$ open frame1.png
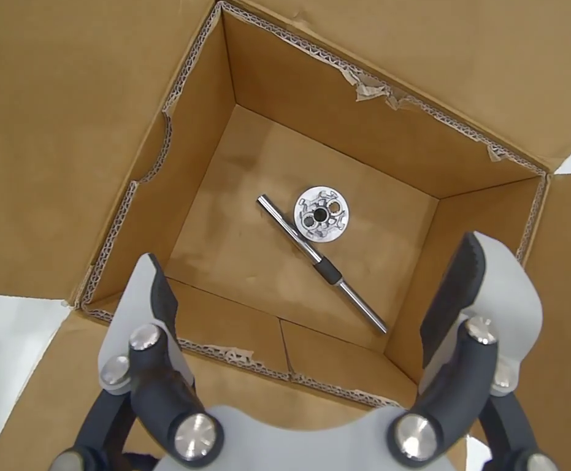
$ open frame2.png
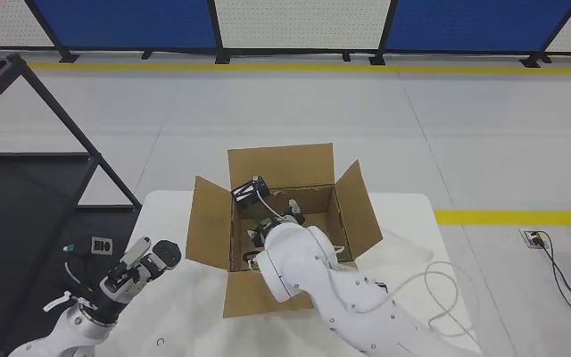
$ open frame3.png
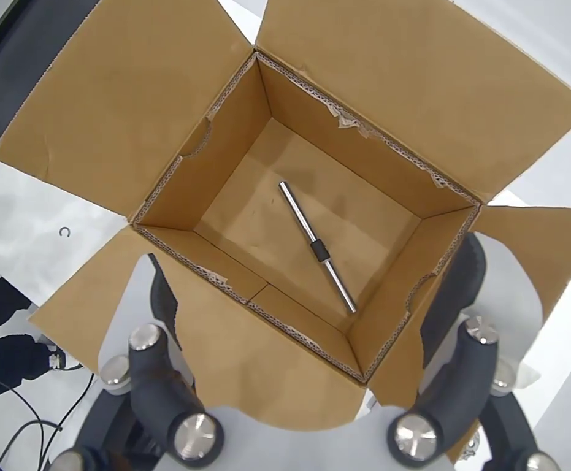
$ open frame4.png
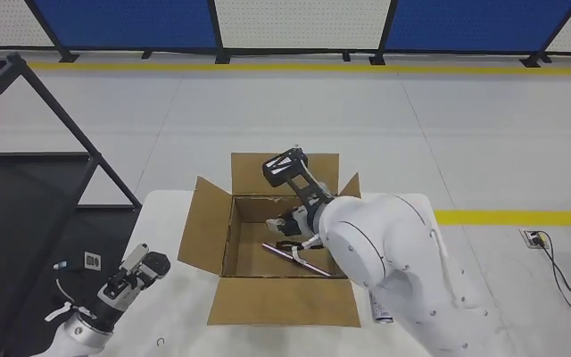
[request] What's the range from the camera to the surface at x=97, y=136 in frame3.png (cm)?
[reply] About 26.9 centimetres.
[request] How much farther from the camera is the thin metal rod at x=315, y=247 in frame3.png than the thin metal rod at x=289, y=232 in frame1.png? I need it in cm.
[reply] 9.3 centimetres.
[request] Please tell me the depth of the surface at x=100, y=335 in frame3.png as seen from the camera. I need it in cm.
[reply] About 27.7 centimetres.
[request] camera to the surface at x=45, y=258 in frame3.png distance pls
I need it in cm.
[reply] About 50.2 centimetres.
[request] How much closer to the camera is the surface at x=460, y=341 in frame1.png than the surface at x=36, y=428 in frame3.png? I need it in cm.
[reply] 105.4 centimetres.
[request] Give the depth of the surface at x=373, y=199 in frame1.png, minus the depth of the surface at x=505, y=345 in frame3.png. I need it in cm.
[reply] 29.4 centimetres.
